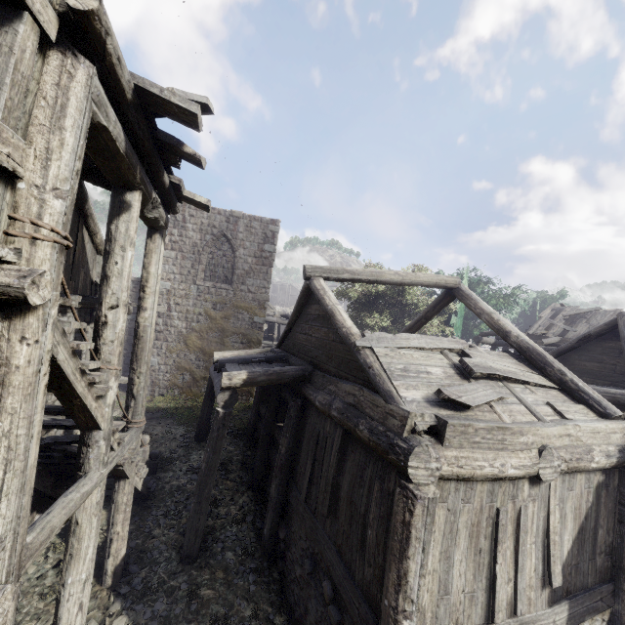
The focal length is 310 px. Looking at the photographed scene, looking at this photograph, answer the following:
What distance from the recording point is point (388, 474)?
15.5 ft

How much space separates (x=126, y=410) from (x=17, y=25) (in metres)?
6.86

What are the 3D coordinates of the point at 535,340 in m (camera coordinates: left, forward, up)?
(-16.99, 23.80, -2.12)

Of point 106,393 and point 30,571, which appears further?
point 30,571

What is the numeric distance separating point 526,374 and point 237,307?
1417 cm

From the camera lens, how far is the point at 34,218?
290cm

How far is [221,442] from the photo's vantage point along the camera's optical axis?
7.92 meters

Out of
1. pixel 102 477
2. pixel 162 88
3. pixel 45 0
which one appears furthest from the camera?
pixel 102 477

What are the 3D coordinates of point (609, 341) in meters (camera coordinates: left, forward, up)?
(-13.10, 13.77, -1.27)

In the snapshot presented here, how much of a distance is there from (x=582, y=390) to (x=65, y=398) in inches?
364

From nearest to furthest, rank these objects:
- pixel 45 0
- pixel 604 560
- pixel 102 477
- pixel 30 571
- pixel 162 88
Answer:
pixel 45 0 < pixel 162 88 < pixel 102 477 < pixel 604 560 < pixel 30 571

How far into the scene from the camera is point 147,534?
27.2 ft

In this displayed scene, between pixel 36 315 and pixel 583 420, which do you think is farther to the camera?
pixel 583 420

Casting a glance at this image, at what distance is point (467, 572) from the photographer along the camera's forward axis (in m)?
4.61

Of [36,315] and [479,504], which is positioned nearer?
[36,315]

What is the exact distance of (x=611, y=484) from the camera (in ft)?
19.1

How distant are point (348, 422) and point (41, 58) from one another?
6191mm

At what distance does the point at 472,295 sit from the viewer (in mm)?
9461

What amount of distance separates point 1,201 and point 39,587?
28.5ft

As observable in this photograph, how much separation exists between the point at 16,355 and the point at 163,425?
1167 cm

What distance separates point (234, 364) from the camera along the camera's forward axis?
10.0 metres

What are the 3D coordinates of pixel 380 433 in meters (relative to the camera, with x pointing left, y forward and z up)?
(-1.08, 4.98, -1.92)

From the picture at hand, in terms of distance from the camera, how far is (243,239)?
1792cm
